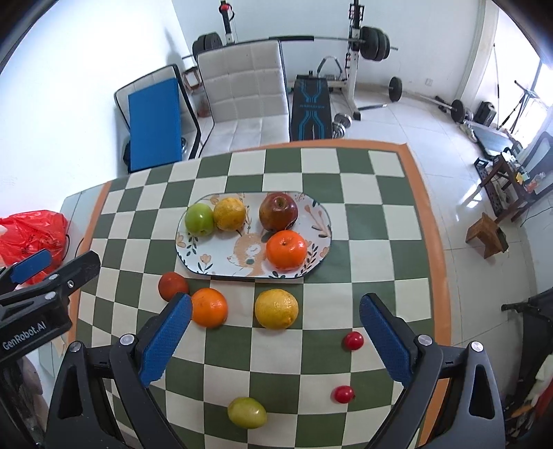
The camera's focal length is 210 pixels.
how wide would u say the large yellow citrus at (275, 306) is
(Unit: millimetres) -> Roughly 60 mm.
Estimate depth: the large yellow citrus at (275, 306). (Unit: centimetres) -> About 27.1 cm from the camera.
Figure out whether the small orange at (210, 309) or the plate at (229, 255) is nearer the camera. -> Should be the small orange.
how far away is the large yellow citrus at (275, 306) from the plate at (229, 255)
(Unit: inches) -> Estimated: 5.2 in.
